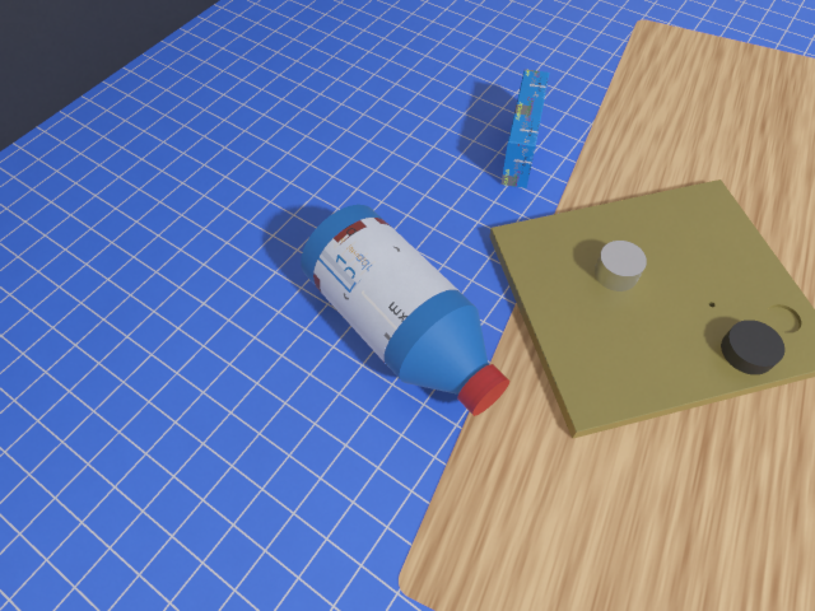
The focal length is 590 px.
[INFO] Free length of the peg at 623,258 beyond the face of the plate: 0.7 inches
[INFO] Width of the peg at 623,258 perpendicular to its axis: 1.2 inches
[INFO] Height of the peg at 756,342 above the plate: 0.5 inches
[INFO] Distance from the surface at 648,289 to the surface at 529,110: 6.6 inches
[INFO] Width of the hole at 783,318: 0.9 inches
